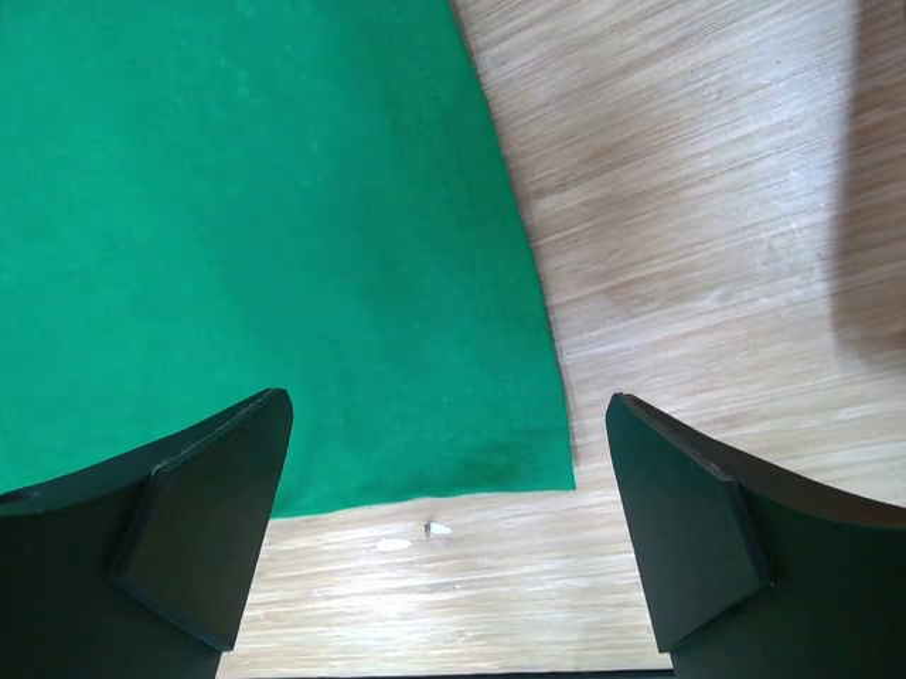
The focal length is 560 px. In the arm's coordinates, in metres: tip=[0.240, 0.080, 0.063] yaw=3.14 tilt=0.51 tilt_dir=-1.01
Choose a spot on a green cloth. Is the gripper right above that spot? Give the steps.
Green cloth: at (256, 197)
Spot straight below the gripper: (489, 328)
Error right in the picture ≈ -0.085 m
Error up in the picture ≈ 0.041 m
Picture right, in the arm's axes = (cos(yaw), sin(yaw)) = (cos(3.14), sin(3.14)) = (-1.000, 0.002)
Picture up, in the arm's axes = (-sin(yaw), cos(yaw)) = (-0.002, -1.000)
Move = error right × picture right + error up × picture up = -0.085 × (-1.000, 0.002) + 0.041 × (-0.002, -1.000) = (0.085, -0.041) m
Target = tip + move = (0.240, 0.080) + (0.085, -0.041) = (0.325, 0.039) m
Distance to move = √(0.085² + (-0.041)²) = 0.094 m
Lined up (within 0.02 m)? 0.094 ≥ 0.02, so no
